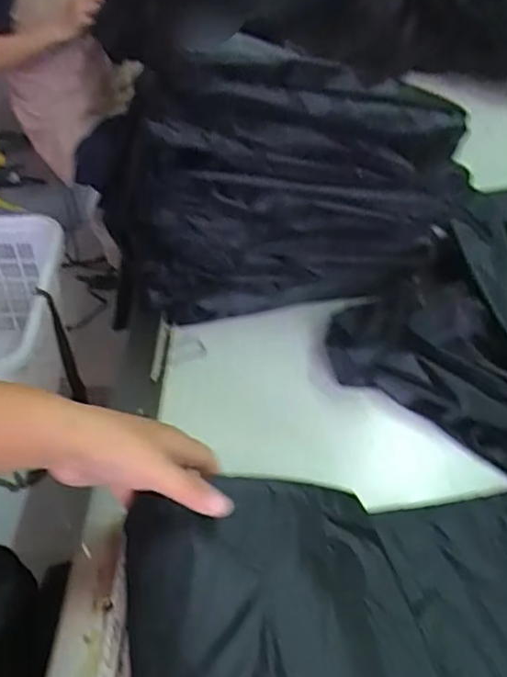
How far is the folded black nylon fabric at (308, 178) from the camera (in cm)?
59.9
